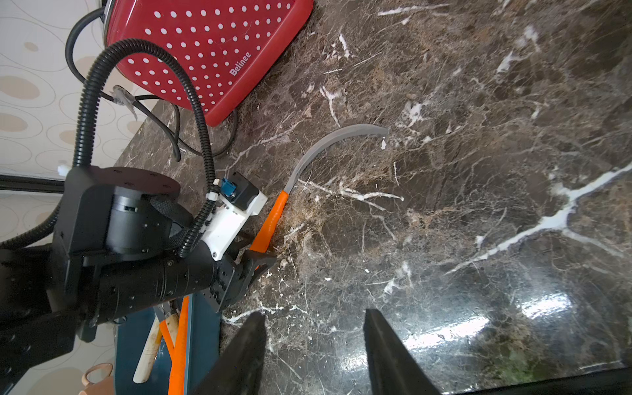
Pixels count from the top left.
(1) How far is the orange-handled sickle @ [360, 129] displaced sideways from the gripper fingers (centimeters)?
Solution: right by 5.8
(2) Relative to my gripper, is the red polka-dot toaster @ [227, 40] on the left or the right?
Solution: left
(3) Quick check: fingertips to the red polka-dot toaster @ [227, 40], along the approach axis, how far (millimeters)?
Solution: 308
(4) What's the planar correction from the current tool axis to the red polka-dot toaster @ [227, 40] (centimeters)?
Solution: left by 12.8, then up by 13.3
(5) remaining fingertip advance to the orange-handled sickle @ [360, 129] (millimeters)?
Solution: 237
